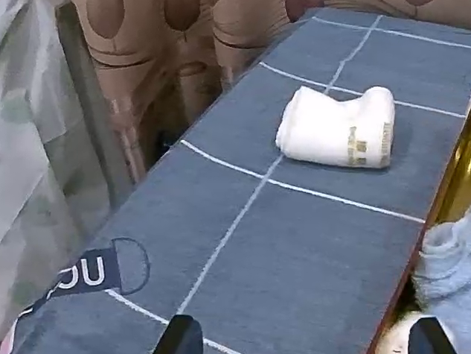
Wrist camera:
### Pulled directly away from the camera, would the blue sock at [461, 276] lead the way ahead of the rolled white sock at [338, 135]?
no

### Hauling the rolled white sock at [338, 135] over to the blue sock at [461, 276], which side of the rolled white sock at [338, 135] is the leading side, left or right?
right

### If a spotlight sweeping sideways lit the blue sock at [461, 276] first and then the rolled white sock at [338, 135], which way was it moving, right or left?
left

### To stretch a string straight from the camera to one object, which needs the longer string, the rolled white sock at [338, 135] or the blue sock at [461, 276]?
the rolled white sock

### Which of the rolled white sock at [338, 135] or the blue sock at [461, 276] would a wiper moving upward from the image's bottom border reach sooner?
the blue sock

